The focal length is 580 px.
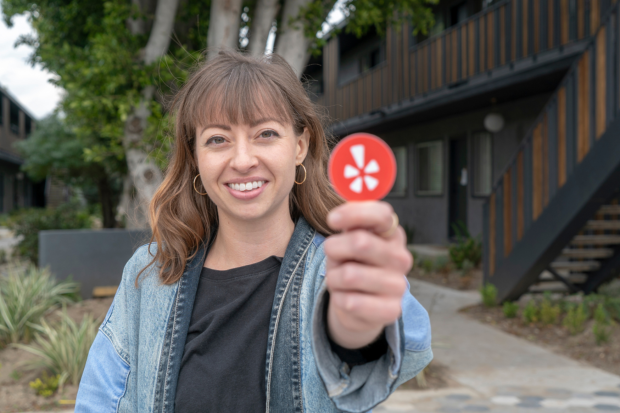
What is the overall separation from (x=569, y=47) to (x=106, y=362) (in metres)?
7.66

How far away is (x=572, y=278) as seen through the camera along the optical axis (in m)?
7.31

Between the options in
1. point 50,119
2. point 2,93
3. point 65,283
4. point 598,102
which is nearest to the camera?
point 598,102

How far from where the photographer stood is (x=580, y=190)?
5613 mm

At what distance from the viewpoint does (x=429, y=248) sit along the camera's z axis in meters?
12.4

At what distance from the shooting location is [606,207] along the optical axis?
6.30m

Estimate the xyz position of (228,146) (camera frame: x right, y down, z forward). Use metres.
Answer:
(-0.21, -0.15, 1.46)

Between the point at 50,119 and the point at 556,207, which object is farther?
the point at 50,119

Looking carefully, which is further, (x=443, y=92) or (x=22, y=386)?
(x=443, y=92)

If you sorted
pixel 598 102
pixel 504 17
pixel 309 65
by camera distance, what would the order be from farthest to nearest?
pixel 504 17, pixel 598 102, pixel 309 65

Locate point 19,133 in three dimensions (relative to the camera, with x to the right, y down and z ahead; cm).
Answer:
(-1574, -397, 3156)

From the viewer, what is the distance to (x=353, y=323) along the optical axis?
0.93 meters

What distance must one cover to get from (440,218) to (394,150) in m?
3.26

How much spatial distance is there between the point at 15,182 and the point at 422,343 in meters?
34.9

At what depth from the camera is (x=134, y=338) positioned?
1593 millimetres

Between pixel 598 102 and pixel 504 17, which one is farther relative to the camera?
pixel 504 17

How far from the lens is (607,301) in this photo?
6182 mm

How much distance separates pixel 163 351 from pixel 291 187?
537 millimetres

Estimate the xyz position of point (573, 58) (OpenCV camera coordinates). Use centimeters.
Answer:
(349, -197, 758)

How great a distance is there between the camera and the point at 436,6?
13.1m

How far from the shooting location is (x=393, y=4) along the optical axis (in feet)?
20.2

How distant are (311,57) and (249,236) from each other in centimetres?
1584

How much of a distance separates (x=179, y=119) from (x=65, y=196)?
1476 inches
